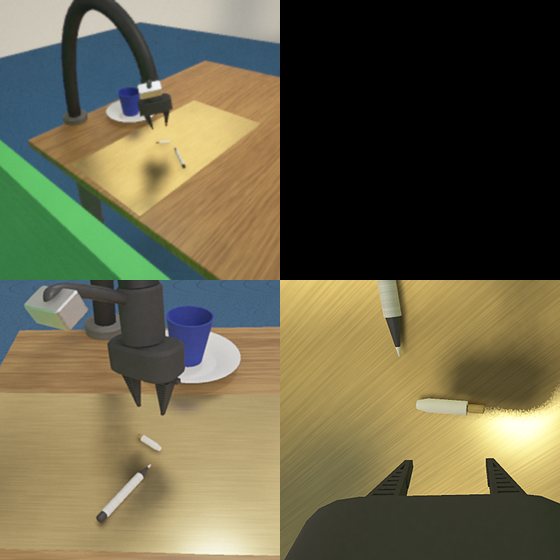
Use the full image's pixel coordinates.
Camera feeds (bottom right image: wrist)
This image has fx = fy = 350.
- Under 2 centimeters from my fingertips to the plug at (449, 406)?
- no
